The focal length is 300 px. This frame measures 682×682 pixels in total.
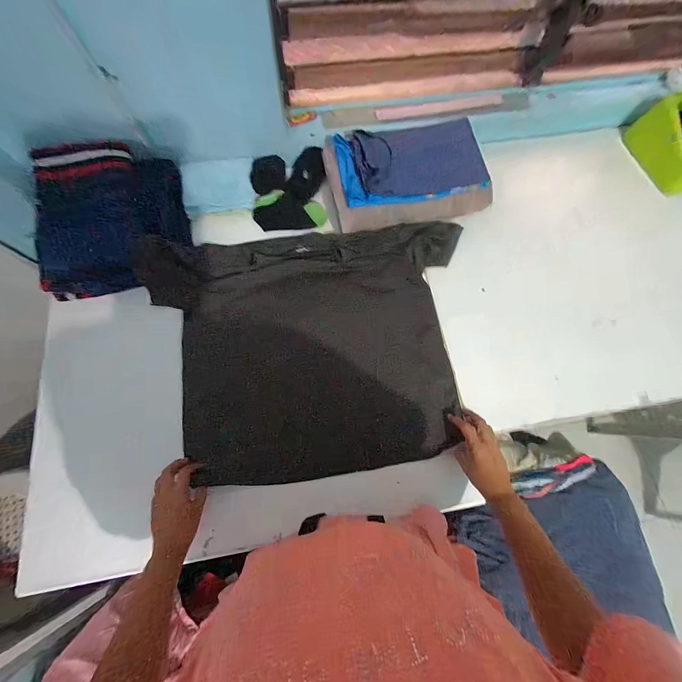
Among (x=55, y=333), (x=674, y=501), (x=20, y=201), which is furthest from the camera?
(x=674, y=501)

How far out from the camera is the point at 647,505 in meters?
1.148

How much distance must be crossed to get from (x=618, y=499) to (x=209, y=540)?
930mm

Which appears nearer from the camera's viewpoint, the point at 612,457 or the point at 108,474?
the point at 108,474

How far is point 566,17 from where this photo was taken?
61.0cm

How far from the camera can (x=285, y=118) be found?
0.666m

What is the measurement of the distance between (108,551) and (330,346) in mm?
615

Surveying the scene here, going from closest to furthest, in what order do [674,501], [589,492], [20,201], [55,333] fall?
[55,333]
[20,201]
[589,492]
[674,501]

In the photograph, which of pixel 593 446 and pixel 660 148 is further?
pixel 593 446

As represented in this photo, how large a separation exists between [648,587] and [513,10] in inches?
51.51

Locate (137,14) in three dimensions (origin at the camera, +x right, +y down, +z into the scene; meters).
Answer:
(-0.349, -0.560, 0.509)

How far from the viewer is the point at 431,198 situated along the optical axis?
2.067 feet

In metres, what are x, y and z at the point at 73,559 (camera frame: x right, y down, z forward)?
(-0.500, 0.407, 0.555)

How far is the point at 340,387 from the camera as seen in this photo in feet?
2.031

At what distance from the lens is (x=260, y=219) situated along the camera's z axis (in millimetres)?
685

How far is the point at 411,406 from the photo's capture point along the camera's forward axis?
57.1 centimetres

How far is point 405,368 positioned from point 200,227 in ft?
1.780

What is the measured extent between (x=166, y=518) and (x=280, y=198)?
2.168 ft

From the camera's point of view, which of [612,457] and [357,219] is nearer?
[357,219]

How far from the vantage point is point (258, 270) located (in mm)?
645

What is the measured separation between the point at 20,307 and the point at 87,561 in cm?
85.2

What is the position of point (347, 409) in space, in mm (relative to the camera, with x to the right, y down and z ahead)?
(13, 139, 602)

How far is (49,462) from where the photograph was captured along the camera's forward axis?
0.537 metres
